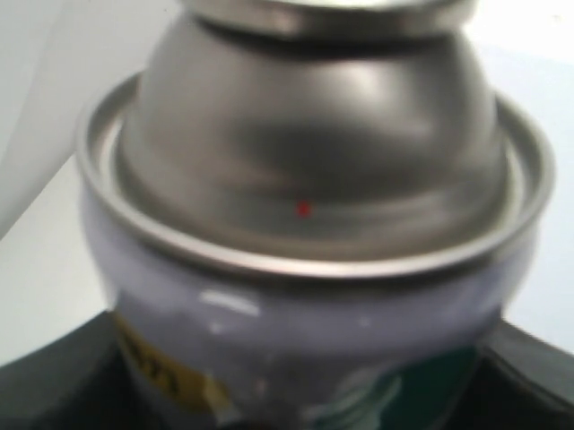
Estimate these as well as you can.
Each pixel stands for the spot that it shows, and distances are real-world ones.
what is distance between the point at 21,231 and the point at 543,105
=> 376 mm.
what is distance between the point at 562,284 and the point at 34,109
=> 361 mm.
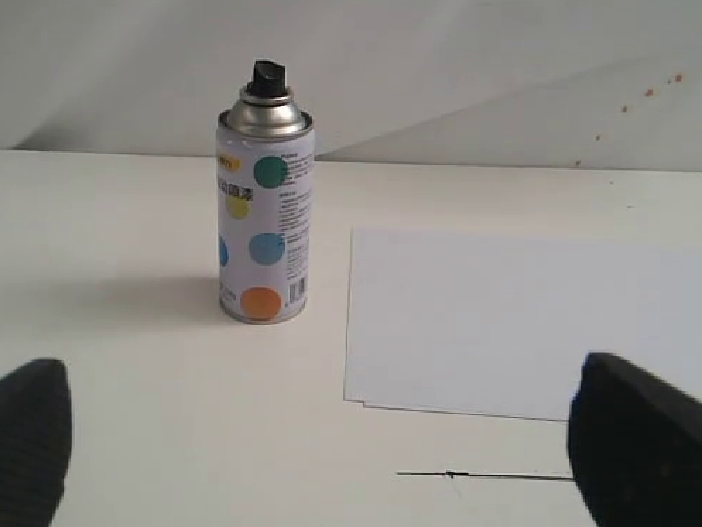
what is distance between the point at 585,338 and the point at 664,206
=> 248 mm.
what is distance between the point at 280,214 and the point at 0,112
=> 384 mm.
